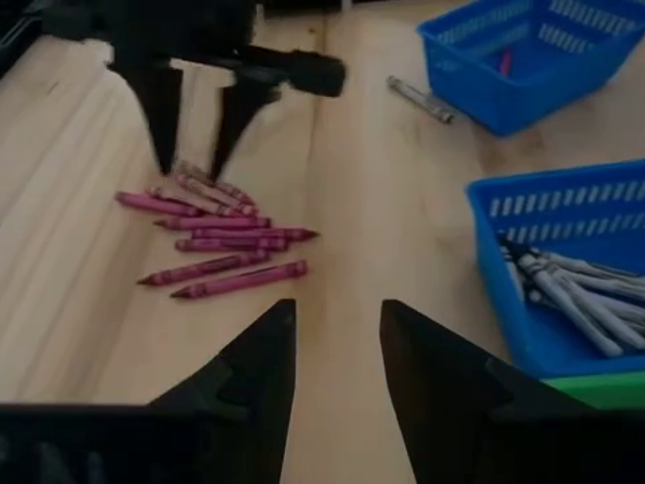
[request] The red-brown crayon at (182, 222) sits toward which compass direction, east or west, if this photo was taken with the camera level and looking north?
[reply] west
[request] Along the image's horizontal, which way should someone push the red-brown crayon at (182, 222) to move it toward the magenta crayon at (294, 269), right or left?
[reply] right
